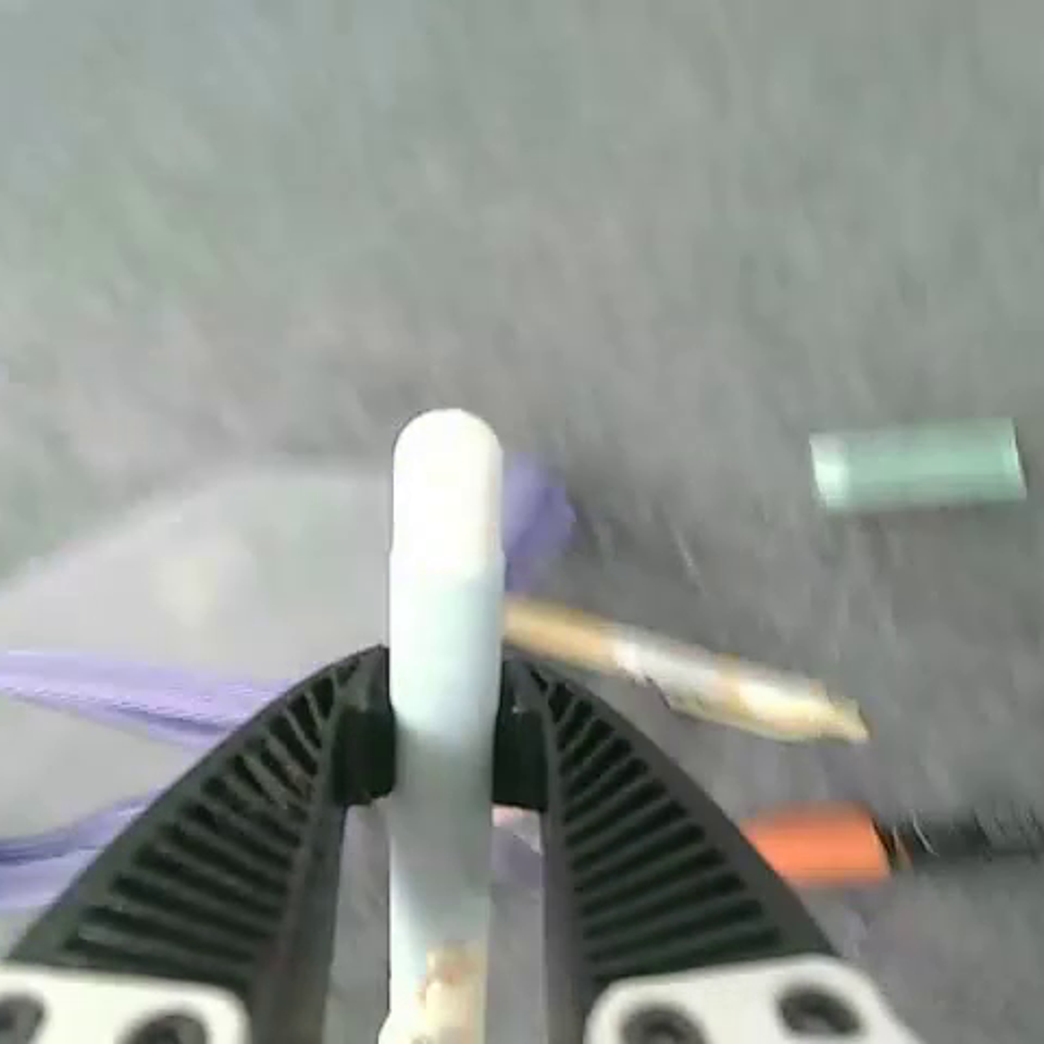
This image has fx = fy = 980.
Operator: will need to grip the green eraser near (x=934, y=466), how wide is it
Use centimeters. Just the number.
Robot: 2.8
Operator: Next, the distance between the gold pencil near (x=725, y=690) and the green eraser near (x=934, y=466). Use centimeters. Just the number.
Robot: 10.4
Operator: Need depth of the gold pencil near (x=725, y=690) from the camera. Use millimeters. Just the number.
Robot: 307
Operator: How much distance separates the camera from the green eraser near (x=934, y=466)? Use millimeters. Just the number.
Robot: 327
